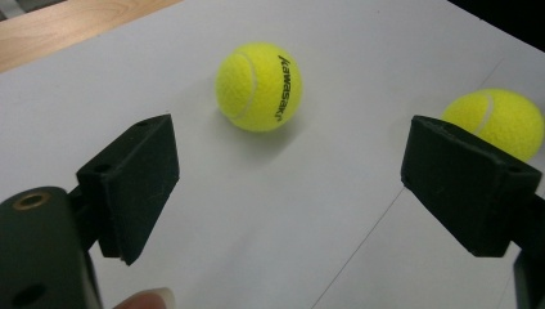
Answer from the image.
Measure the width of the tennis ball at 257,79 from the image. I need it in meters.

around 0.061 m

